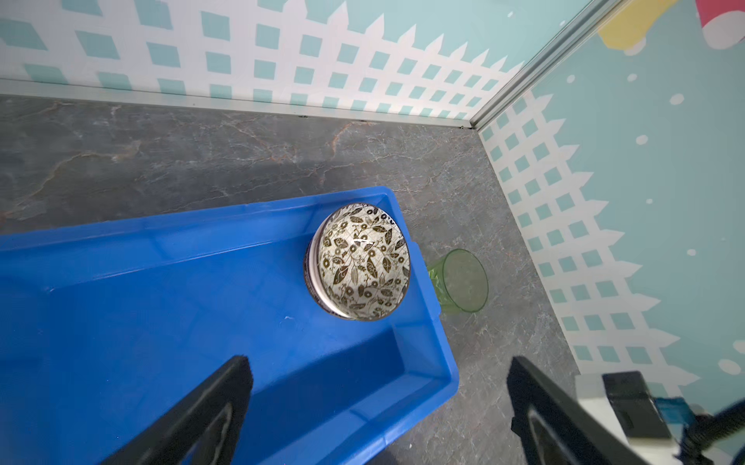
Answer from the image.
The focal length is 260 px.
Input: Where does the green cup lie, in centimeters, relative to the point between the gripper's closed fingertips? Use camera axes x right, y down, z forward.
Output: (10.9, 1.0, 26.4)
